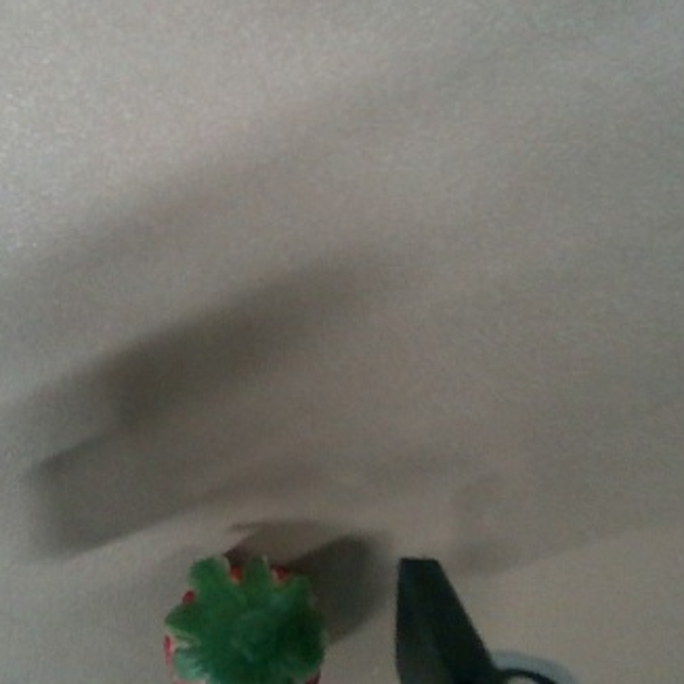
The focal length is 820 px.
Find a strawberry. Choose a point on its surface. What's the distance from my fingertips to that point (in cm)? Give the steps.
Where the fingertips would meet: pixel (175, 608), depth ≈ 16.4 cm
Strawberry: pixel (246, 638), depth ≈ 14.2 cm
Ahead = object depth - fingertip depth = 14.2 - 16.4 = -2.2 cm
Right of the fingertips ≈ 1.4 cm
Down from the fingertips ≈ -0.3 cm
Distance = sqrt(ahead^2 + right^2 + down^2) = sqrt((-2.2)^2 + 1.4^2 + (-0.3)^2) = 2.6 cm
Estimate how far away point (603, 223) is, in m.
0.138
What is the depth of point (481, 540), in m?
0.159
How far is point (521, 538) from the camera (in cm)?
15.8
